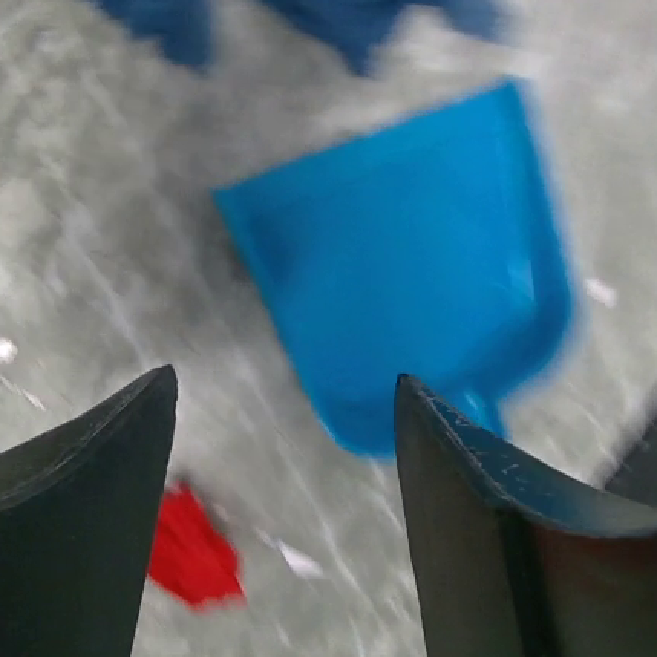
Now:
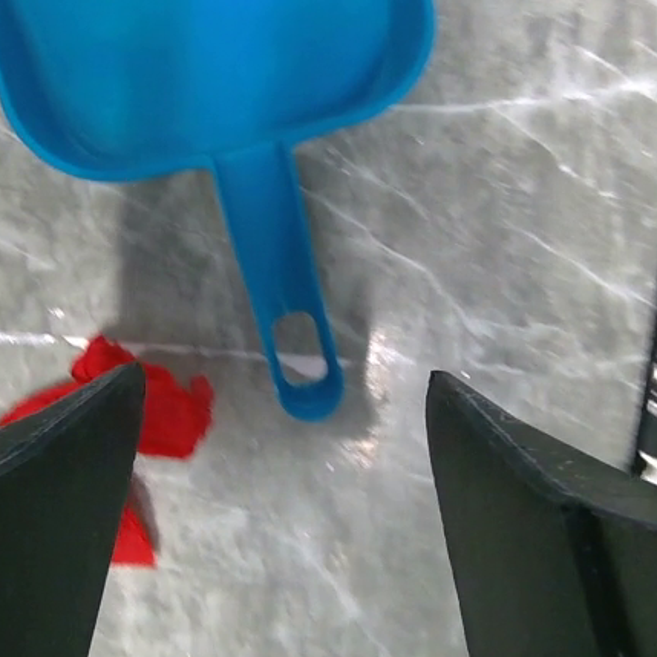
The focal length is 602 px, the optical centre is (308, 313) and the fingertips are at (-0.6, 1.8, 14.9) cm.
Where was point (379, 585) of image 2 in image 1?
out of view
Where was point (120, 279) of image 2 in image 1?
[217, 447]
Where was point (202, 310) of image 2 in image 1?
[258, 495]
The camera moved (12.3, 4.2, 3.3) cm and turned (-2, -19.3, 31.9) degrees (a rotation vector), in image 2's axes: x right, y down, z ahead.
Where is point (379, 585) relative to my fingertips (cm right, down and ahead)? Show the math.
Match in image 1: out of view, so can't triangulate
Depth by eye: about 20.2 cm
Right of the camera = (x - centre x) * depth / focal length = (379 - 308) * 20.2 / 602 = 2.4 cm
Down from the camera = (y - centre y) * depth / focal length = (585 - 313) * 20.2 / 602 = 9.1 cm
Offset = (right, down, depth) - fingertips = (2.4, 9.1, 20.2) - (-0.6, 1.8, 14.9) = (3.0, 7.3, 5.3) cm
Is that point where the fingertips would close? no
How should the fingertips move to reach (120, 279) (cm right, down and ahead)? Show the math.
Match in image 1: (217, 447)
Lens distortion: small
With the camera's turn undone = (217, 447) rotated by (2, 19.3, -31.9) degrees = (492, 401)
Shift in x = 492 - 120 = 372 px
Pixels from centre = 492 - 308 = 184 px
Depth = (focal length * move right - pixels from centre * move ahead) / shift = (602 * 12.3 - 184 * 3.3) / 372 = (7404.6 - 607.2) / 372 = 6797.4 / 372 = 18.3 cm
Right of the camera = (x - centre x) * depth / focal length = (120 - 308) * 18.3 / 602 = -5.7 cm
Down from the camera = (y - centre y) * depth / focal length = (279 - 313) * 18.3 / 602 = -1.0 cm
Offset = (right, down, depth) - fingertips = (-5.7, -1.0, 18.3) - (-0.6, 1.8, 14.9) = (-5.1, -2.8, 3.4) cm
Is that point where the fingertips would close? no
